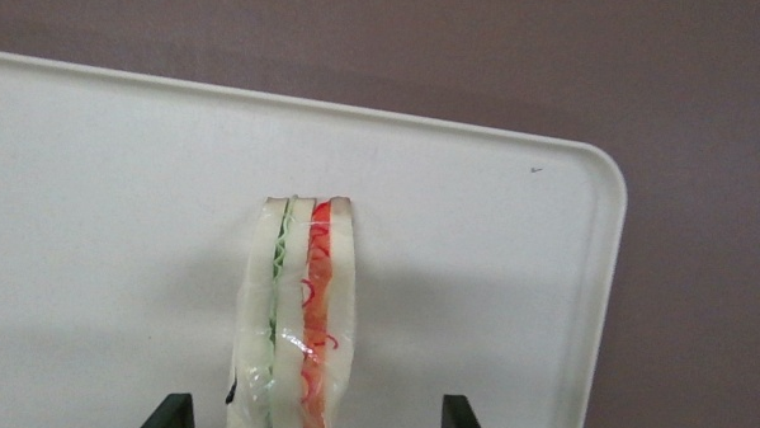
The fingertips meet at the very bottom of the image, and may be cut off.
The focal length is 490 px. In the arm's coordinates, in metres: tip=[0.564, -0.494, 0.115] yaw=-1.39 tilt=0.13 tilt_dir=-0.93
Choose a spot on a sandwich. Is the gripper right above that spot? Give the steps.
Sandwich: pixel (293, 360)
Where the gripper would land: (317, 373)
Offset right in the image: about -0.009 m
Offset up in the image: about 0.005 m
Image right, in the arm's axes = (cos(yaw), sin(yaw)) = (cos(-1.39), sin(-1.39)) = (0.180, -0.984)
Image up, in the arm's axes = (-sin(yaw), cos(yaw)) = (0.984, 0.180)
Move = offset right * image right + offset up * image up = -0.009 * (0.180, -0.984) + 0.005 * (0.984, 0.180) = (0.003, 0.010) m
Goal = tip + move = (0.564, -0.494) + (0.003, 0.010) = (0.567, -0.484) m
Length of the move = sqrt(0.003^2 + 0.010^2) = 0.010 m
Lined up (within 0.02 m)? 0.010 < 0.02, so yes
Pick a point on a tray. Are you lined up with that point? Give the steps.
Tray: pixel (89, 206)
Where the gripper would land: (317, 373)
Offset right in the image: about -0.113 m
Offset up in the image: about 0.066 m
Image right, in the arm's axes = (cos(yaw), sin(yaw)) = (cos(-1.39), sin(-1.39)) = (0.180, -0.984)
Image up, in the arm's axes = (-sin(yaw), cos(yaw)) = (0.984, 0.180)
Move = offset right * image right + offset up * image up = -0.113 * (0.180, -0.984) + 0.066 * (0.984, 0.180) = (0.045, 0.123) m
Goal = tip + move = (0.564, -0.494) + (0.045, 0.123) = (0.609, -0.371) m
Length of the move = sqrt(0.045^2 + 0.123^2) = 0.131 m
Lined up (within 0.02 m)? 0.131 >= 0.02, so no
